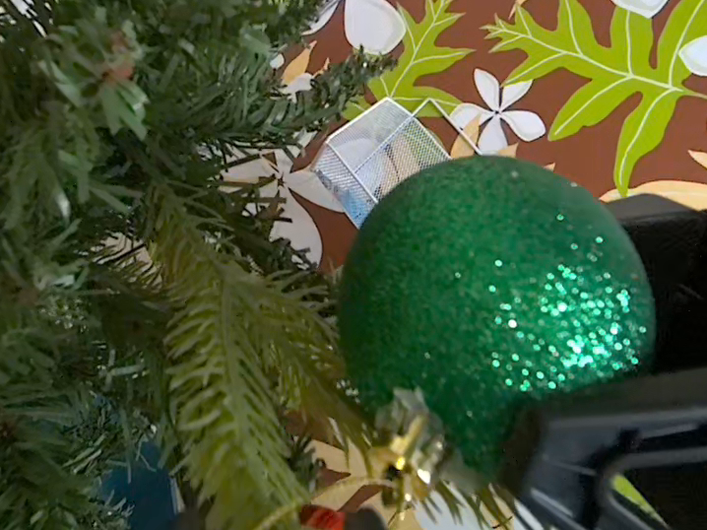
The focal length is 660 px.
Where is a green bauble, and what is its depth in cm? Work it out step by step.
Location: (497, 294)
Opposite edges: (355, 390), (612, 214)
Size in pixels = sqrt((612 - 355)^2 + (390 - 214)^2) = 311 px
Real size ≈ 5.3 cm
Distance = focal length * real size / size in pixels = 660 * 5.3 / 311 = 11.2 cm
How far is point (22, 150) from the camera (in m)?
0.117
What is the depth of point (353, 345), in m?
0.122
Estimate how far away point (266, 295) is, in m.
0.155
